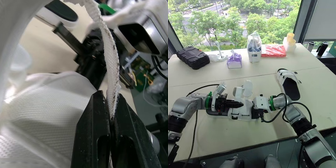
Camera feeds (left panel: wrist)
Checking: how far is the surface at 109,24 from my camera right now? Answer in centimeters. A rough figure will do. Maybe 14 centimeters.
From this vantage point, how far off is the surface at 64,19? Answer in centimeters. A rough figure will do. It's roughly 29 centimeters from the lens.
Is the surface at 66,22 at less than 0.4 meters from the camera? Yes.
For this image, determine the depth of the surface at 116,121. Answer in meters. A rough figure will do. Its depth is about 0.06 meters.
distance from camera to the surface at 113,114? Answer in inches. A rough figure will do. 3 inches.
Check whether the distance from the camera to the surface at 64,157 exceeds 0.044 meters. Yes.
